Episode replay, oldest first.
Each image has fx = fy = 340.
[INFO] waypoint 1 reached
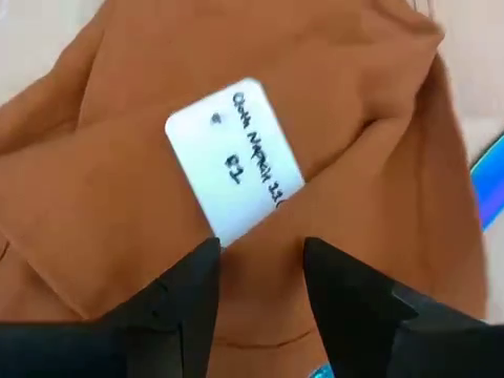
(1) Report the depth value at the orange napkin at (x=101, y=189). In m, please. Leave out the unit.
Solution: 0.113
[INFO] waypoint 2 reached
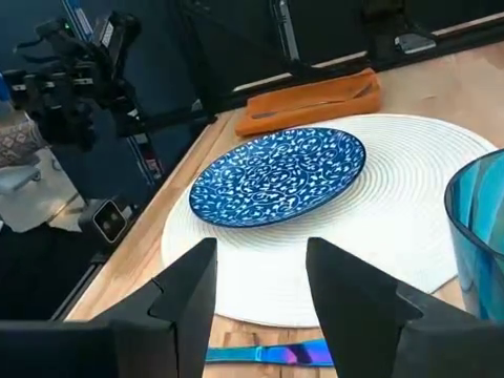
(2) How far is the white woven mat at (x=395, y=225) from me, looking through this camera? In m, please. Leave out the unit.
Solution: 0.299
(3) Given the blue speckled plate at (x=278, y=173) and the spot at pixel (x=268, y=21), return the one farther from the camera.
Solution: spot at pixel (x=268, y=21)
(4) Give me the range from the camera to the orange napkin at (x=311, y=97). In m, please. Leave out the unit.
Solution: 0.610
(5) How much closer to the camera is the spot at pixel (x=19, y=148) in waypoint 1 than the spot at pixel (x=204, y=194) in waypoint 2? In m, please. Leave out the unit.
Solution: 0.299
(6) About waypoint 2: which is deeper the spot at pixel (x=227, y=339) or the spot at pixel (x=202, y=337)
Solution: spot at pixel (x=227, y=339)
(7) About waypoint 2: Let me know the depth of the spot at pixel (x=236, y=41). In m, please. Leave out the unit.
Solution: 0.742
